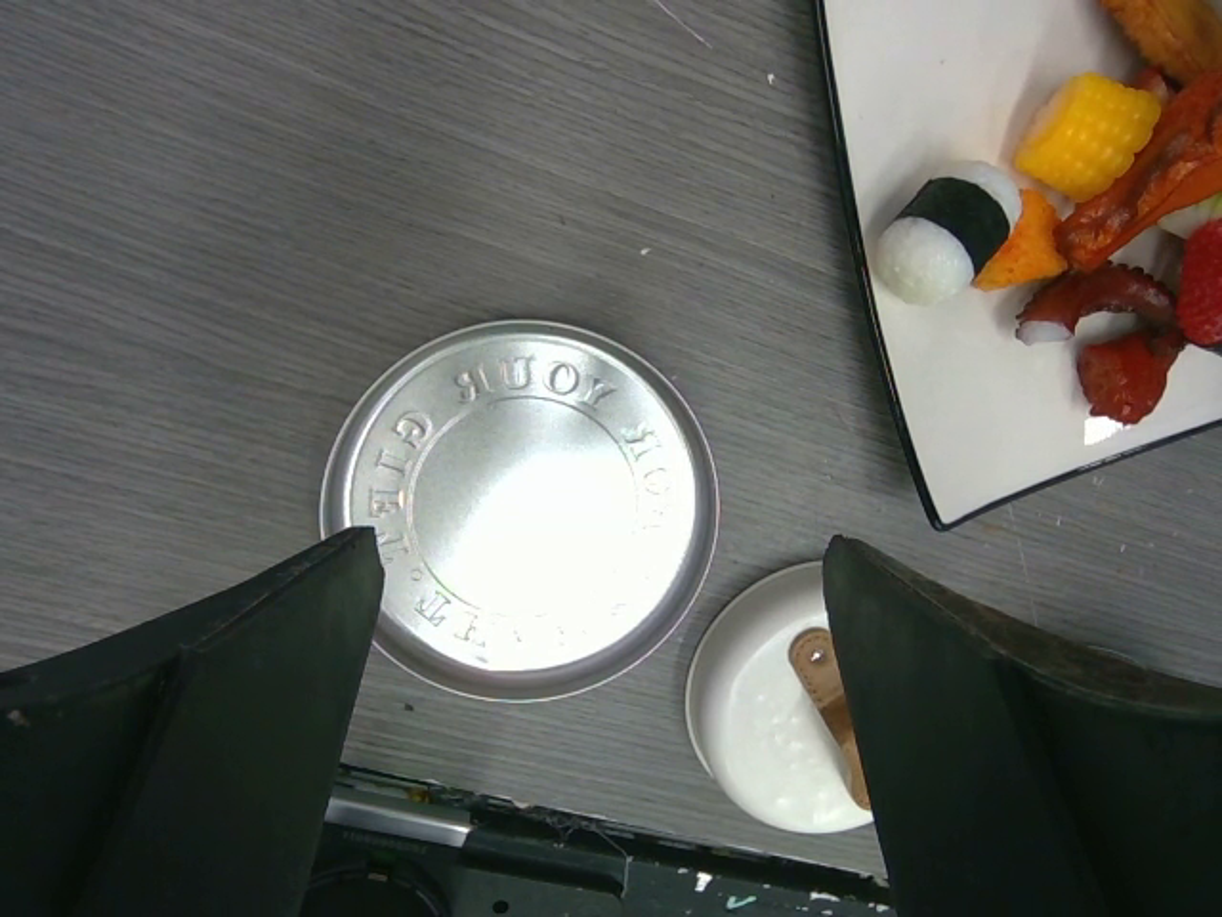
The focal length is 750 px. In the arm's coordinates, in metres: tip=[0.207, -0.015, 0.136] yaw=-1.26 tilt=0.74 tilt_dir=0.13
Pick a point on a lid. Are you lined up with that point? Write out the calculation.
Lid: pixel (524, 463)
Spot straight below the gripper: (547, 454)
Offset right in the picture ≈ -0.009 m
Offset up in the picture ≈ -0.003 m
Picture right, in the arm's axes = (cos(yaw), sin(yaw)) = (cos(-1.26), sin(-1.26)) = (0.306, -0.952)
Picture up, in the arm's axes = (-sin(yaw), cos(yaw)) = (0.952, 0.306)
Move = offset right * picture right + offset up * picture up = -0.009 * (0.306, -0.952) + (-0.003) * (0.952, 0.306) = (-0.006, 0.008) m
New position = tip + move = (0.207, -0.015) + (-0.006, 0.008) = (0.201, -0.007) m
Length of the move = sqrt((-0.006)^2 + 0.008^2) = 0.010 m
Lined up (within 0.02 m)? 0.010 < 0.02, so yes
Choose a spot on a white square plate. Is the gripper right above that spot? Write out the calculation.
White square plate: pixel (936, 85)
Spot straight below the gripper: (547, 454)
Offset right in the picture ≈ 0.130 m
Offset up in the picture ≈ 0.128 m
Picture right, in the arm's axes = (cos(yaw), sin(yaw)) = (cos(-1.26), sin(-1.26)) = (0.306, -0.952)
Picture up, in the arm's axes = (-sin(yaw), cos(yaw)) = (0.952, 0.306)
Move = offset right * picture right + offset up * picture up = 0.130 * (0.306, -0.952) + 0.128 * (0.952, 0.306) = (0.162, -0.085) m
New position = tip + move = (0.207, -0.015) + (0.162, -0.085) = (0.369, -0.100) m
Length of the move = sqrt(0.162^2 + (-0.085)^2) = 0.183 m
Lined up (within 0.02 m)? 0.183 >= 0.02, so no
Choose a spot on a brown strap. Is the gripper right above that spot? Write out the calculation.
Brown strap: pixel (812, 654)
Spot straight below the gripper: (547, 454)
Offset right in the picture ≈ 0.094 m
Offset up in the picture ≈ -0.071 m
Picture right, in the arm's axes = (cos(yaw), sin(yaw)) = (cos(-1.26), sin(-1.26)) = (0.306, -0.952)
Picture up, in the arm's axes = (-sin(yaw), cos(yaw)) = (0.952, 0.306)
Move = offset right * picture right + offset up * picture up = 0.094 * (0.306, -0.952) + (-0.071) * (0.952, 0.306) = (-0.039, -0.111) m
New position = tip + move = (0.207, -0.015) + (-0.039, -0.111) = (0.168, -0.126) m
Length of the move = sqrt((-0.039)^2 + (-0.111)^2) = 0.118 m
Lined up (within 0.02 m)? 0.118 >= 0.02, so no
